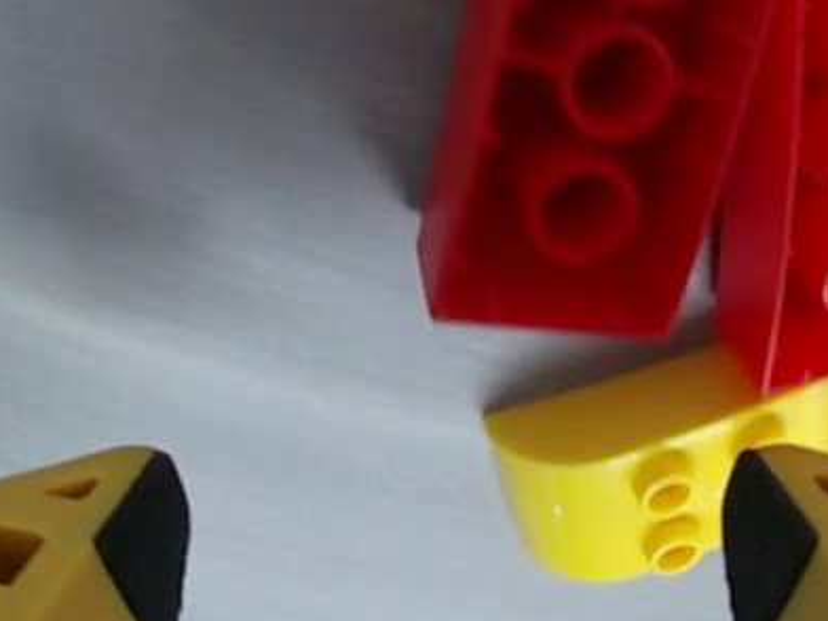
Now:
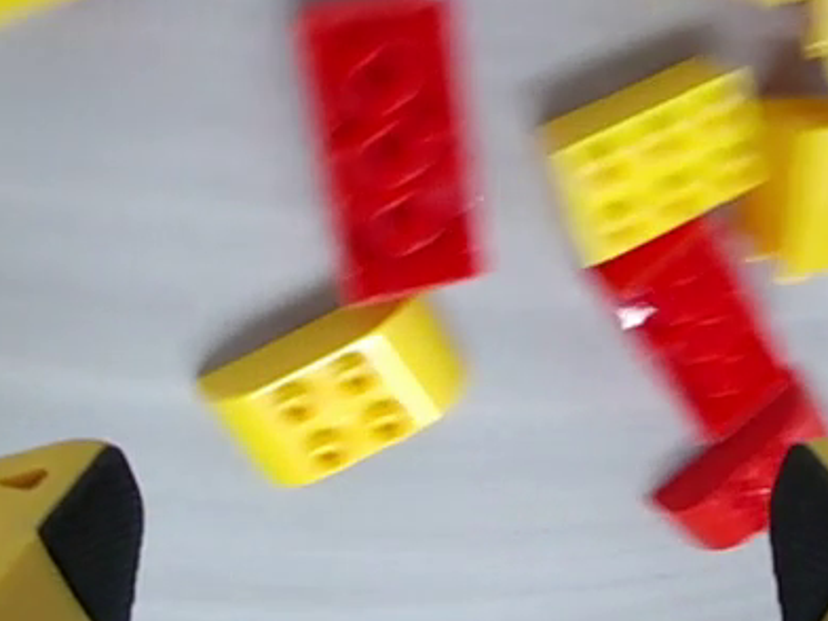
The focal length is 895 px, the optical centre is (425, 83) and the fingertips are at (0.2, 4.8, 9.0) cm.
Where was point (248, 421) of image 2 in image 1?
[563, 490]
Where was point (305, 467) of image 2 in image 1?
[628, 560]
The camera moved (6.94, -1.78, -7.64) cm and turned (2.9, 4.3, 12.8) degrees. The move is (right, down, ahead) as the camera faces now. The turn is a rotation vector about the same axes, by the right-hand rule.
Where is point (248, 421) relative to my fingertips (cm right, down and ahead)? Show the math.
Same point in image 1: (563, 490)
Lens distortion: too large to triangulate
Depth ≈ 19.4 cm
Right of the camera ≈ -4.1 cm
Down from the camera ≈ 7.9 cm
From the fingertips = (right, down, depth) - fingertips = (-4.1, 7.9, 19.4) - (0.2, 4.8, 9.0) = (-4.3, 3.1, 10.4) cm
If I closed now, would that point be between the fingertips? no
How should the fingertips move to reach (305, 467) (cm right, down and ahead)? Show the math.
Same point in image 1: (628, 560)
Lens distortion: too large to triangulate
Depth ≈ 19.7 cm
Right of the camera ≈ -2.9 cm
Down from the camera ≈ 9.2 cm
From the fingertips = (right, down, depth) - fingertips = (-2.9, 9.2, 19.7) - (0.2, 4.8, 9.0) = (-3.1, 4.4, 10.7) cm
If I closed now, would that point be between the fingertips? no
